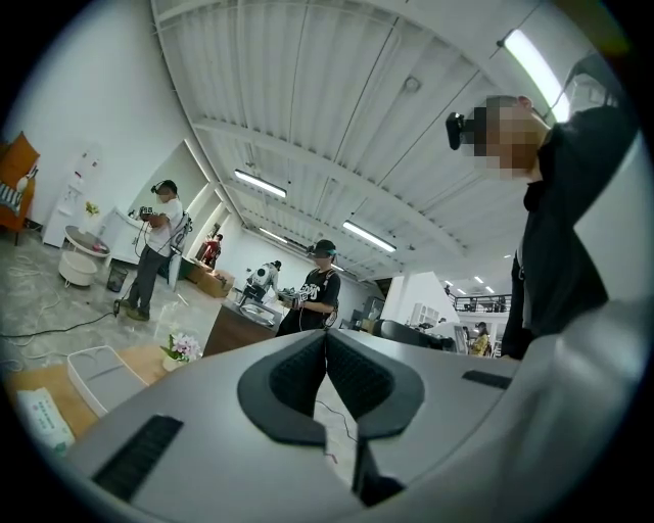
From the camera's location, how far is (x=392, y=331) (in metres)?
0.183

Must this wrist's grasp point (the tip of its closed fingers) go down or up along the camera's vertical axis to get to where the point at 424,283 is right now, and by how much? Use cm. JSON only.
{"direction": "down", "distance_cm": 89.5}

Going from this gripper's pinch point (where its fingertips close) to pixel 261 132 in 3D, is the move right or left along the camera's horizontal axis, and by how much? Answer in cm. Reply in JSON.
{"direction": "left", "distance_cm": 104.0}

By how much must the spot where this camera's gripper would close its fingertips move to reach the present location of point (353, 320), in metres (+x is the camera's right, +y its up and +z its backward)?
(1.024, -2.313, -5.164)

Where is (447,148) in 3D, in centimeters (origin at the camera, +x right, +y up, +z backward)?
(136.0, 118.4, -123.3)

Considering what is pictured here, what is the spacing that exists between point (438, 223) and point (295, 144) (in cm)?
273.3

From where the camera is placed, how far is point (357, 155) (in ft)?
6.223

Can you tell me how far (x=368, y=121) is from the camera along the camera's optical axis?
1.378m

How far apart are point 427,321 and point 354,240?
3738 millimetres

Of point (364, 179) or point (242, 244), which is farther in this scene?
point (242, 244)

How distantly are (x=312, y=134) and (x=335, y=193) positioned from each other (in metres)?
1.217

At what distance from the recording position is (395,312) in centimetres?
383.3

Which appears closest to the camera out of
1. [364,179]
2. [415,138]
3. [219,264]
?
[415,138]

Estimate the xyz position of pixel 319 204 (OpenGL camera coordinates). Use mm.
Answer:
(-119, 1158, -3445)

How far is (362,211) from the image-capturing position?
304.6 centimetres

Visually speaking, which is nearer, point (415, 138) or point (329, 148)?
point (415, 138)

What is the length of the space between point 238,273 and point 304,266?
2413mm

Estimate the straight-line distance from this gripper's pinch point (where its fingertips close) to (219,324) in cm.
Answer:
133.4

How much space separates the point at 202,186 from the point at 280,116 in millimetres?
3181

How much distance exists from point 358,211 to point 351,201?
0.301 m

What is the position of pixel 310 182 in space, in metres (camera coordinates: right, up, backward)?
(-0.279, 1.417, -2.830)

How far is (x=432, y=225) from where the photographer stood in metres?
2.351

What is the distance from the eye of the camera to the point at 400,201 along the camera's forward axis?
2.271 metres

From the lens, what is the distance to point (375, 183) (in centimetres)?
222.3

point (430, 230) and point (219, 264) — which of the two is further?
point (219, 264)

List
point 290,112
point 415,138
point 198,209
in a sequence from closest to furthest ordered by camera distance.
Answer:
point 415,138 < point 290,112 < point 198,209

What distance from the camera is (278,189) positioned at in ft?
9.219
